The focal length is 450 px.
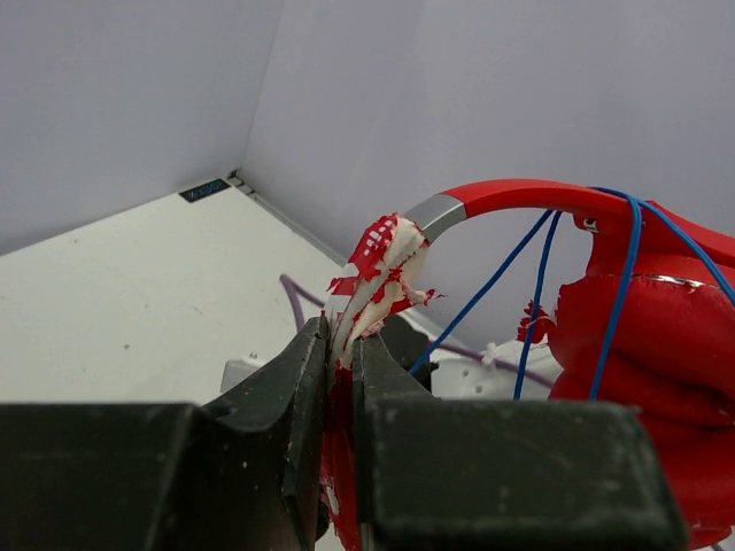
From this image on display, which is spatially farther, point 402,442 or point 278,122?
point 278,122

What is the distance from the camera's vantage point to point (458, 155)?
0.729 meters

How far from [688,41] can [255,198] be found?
733 millimetres

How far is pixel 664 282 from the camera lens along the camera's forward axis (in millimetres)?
152

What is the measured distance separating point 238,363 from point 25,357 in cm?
36.7

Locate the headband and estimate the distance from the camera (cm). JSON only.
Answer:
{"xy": [385, 270], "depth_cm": 12.6}

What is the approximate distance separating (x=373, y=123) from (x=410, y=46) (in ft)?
0.441

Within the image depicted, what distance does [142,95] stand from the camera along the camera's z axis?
2.089 ft

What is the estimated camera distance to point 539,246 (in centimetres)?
73.3

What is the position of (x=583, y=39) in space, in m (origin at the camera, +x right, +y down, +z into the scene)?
(0.293, -0.313, 0.580)

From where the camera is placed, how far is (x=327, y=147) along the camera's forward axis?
836 millimetres

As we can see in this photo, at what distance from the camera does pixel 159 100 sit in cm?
66.5

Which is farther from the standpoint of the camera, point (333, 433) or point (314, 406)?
point (333, 433)

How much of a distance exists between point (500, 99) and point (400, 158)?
18.9cm

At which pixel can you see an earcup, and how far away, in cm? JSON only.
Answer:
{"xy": [656, 343], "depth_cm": 15.7}

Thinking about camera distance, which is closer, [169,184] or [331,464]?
[331,464]

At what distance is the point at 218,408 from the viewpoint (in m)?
0.077

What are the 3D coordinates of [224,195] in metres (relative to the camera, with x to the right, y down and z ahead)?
(-0.259, -0.162, 0.869)

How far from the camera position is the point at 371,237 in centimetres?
12.9

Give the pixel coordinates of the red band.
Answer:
[517, 196]
